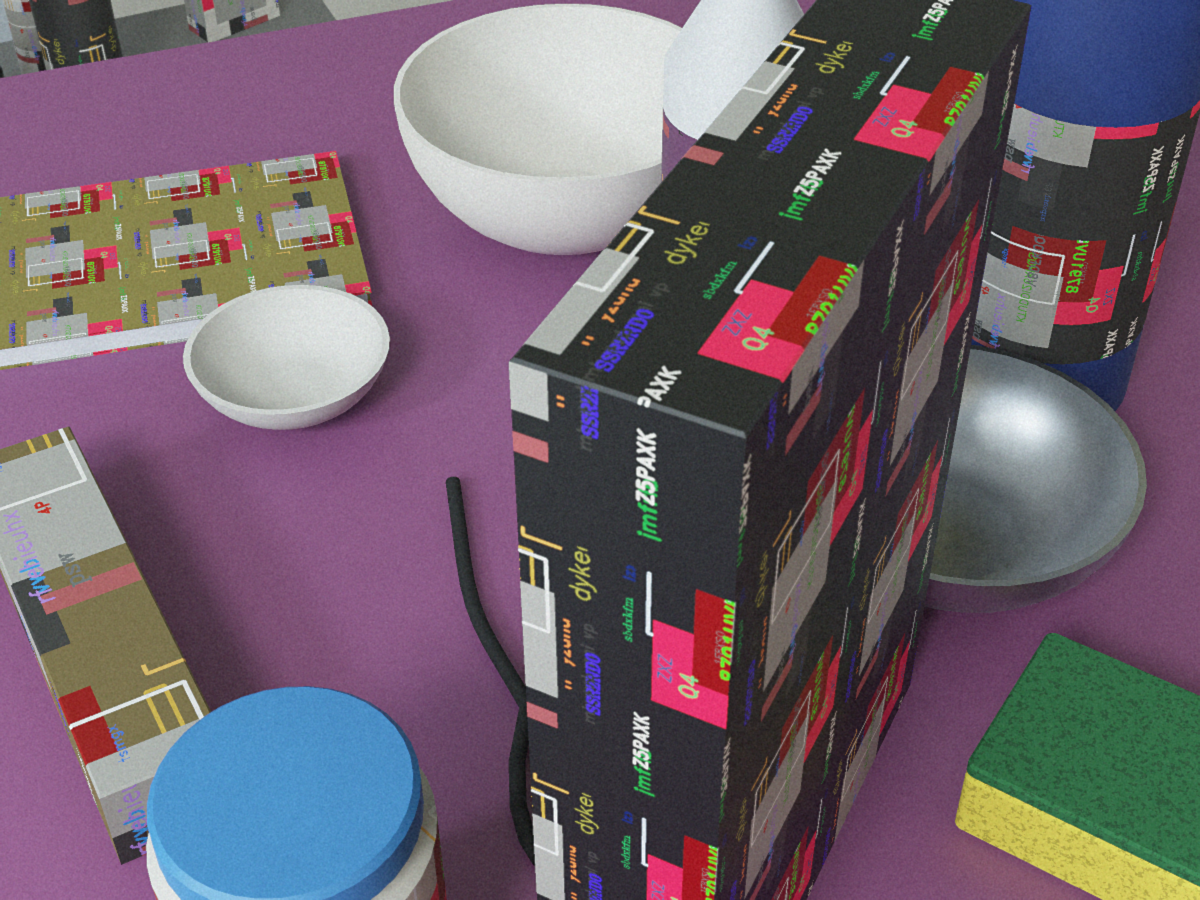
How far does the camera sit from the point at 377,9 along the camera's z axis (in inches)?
112.84

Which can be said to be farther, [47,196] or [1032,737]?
[47,196]

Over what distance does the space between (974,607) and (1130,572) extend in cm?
9.1

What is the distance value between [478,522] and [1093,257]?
27.0 centimetres

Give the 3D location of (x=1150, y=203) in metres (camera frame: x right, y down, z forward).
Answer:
(0.216, -0.097, 0.681)

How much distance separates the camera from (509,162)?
90.2 cm

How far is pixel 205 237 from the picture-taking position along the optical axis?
846 millimetres

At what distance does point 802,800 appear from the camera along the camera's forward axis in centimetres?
51.8

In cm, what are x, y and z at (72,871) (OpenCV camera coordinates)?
(-18.0, 14.4, 59.4)

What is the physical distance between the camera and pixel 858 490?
0.451 m

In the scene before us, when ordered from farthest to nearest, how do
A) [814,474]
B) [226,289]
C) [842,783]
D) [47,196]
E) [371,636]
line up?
[47,196] > [226,289] > [371,636] > [842,783] > [814,474]

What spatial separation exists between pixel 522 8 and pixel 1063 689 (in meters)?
0.466

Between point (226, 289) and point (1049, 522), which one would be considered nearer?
point (1049, 522)

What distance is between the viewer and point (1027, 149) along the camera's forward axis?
26.36 inches

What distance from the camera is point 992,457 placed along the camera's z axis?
732mm

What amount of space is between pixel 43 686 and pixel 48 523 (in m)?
0.062

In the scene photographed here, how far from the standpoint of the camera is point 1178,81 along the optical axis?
2.112 ft

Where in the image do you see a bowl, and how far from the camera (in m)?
(540, 121), 0.910 m
